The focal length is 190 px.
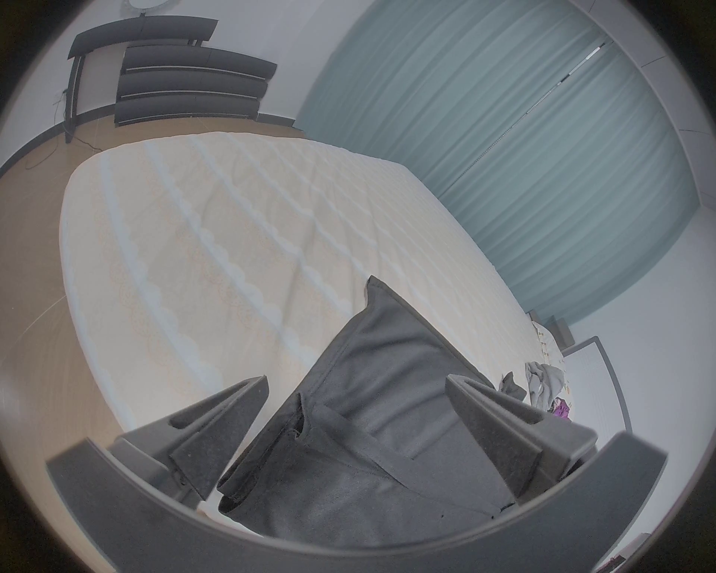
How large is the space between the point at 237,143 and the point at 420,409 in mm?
518

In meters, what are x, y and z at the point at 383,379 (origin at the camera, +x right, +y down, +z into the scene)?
(0.029, 0.102, 0.201)

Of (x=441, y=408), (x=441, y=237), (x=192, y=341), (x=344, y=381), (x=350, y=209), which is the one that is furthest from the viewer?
(x=441, y=237)

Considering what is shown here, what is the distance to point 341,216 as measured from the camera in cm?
33.8

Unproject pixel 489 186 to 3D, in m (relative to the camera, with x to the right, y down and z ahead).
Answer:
(0.968, -0.733, 1.147)

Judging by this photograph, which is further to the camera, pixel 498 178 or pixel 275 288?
pixel 498 178

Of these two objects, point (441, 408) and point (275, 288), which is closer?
point (275, 288)

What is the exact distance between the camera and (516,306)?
990 millimetres

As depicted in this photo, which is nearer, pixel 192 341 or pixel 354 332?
pixel 192 341

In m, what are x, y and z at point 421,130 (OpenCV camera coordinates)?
(0.497, -1.192, 1.184)

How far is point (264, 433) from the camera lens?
115mm

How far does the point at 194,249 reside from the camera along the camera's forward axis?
157 millimetres

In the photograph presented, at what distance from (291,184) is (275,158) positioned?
86 millimetres

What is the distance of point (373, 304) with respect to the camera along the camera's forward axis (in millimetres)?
248

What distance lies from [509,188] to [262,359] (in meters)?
1.694

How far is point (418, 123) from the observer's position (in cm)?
116.6

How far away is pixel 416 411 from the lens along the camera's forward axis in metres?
0.202

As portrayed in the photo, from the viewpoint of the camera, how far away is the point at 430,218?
70.6 cm

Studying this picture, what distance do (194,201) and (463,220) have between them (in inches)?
63.62

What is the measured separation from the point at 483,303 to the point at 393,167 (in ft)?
2.559

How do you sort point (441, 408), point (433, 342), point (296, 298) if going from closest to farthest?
point (296, 298)
point (441, 408)
point (433, 342)

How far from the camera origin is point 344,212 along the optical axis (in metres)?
0.351

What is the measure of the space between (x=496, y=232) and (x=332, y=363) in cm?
162.7
